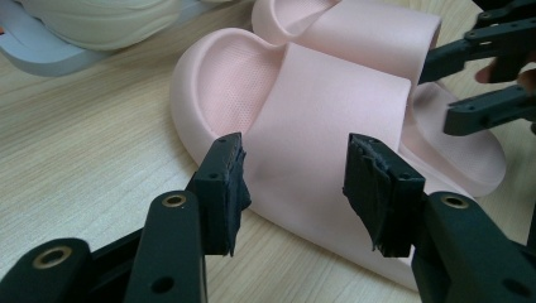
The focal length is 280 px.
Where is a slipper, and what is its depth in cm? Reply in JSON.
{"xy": [283, 94], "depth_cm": 15.2}
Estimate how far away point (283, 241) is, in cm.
17.4
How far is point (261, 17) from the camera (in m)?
0.208
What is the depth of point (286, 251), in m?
0.172
